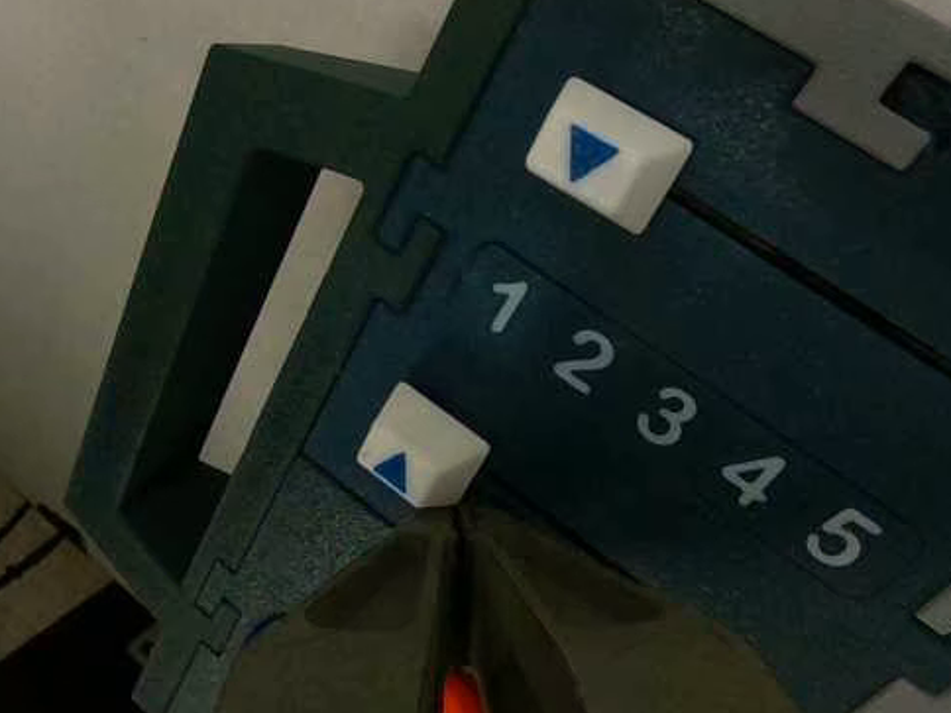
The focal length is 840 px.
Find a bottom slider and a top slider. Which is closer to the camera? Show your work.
Bottom slider: at (423, 448), depth ≈ 13.9 cm
Top slider: at (610, 152), depth ≈ 10.4 cm
Depths: 10.4 < 13.9
Answer: top slider
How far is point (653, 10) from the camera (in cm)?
11.0
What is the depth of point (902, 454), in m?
0.114
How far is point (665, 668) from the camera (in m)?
0.078
